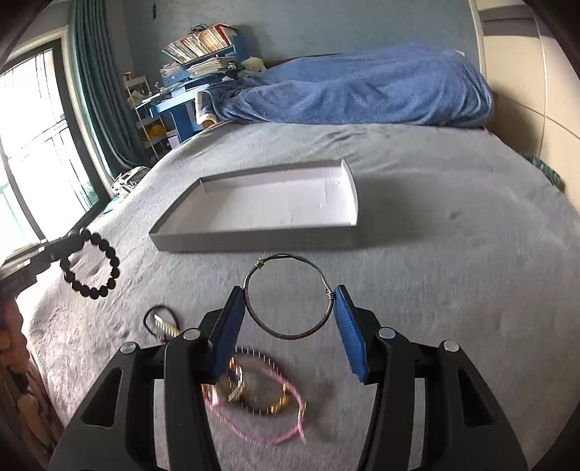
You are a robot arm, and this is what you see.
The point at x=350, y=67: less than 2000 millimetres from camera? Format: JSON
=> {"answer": true}
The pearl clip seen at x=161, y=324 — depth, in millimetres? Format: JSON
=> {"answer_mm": 211}
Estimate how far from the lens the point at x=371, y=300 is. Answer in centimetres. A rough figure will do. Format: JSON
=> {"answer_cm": 20}
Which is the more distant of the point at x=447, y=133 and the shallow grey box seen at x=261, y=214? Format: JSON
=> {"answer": "point at x=447, y=133"}
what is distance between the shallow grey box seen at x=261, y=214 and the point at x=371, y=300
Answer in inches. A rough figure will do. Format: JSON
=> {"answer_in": 8}
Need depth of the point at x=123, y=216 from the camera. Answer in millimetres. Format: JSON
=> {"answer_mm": 438}
